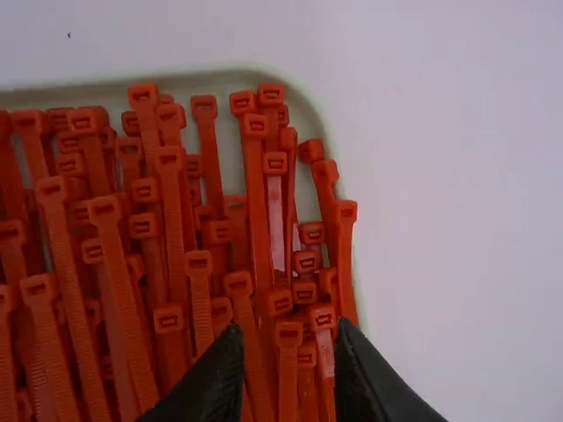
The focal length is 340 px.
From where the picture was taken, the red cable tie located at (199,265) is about 11 cm away.
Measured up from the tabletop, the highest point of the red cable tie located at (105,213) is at 2 cm.
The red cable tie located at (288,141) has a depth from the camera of 13 cm.
